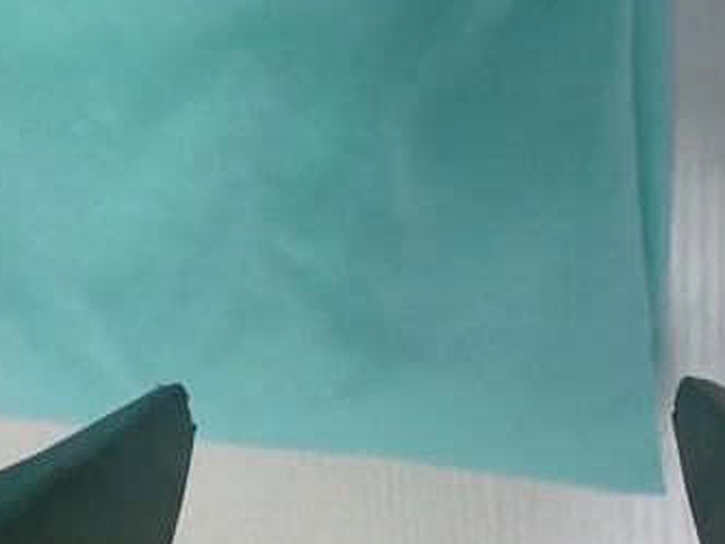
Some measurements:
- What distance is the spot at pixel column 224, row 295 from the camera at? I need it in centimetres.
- Around 26.5 centimetres
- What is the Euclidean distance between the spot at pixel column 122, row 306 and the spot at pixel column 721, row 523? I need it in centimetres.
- Around 21.3 centimetres
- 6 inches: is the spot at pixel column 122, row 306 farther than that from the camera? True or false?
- True
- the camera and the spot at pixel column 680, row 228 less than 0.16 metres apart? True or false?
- False
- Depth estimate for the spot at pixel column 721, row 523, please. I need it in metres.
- Around 0.121 metres
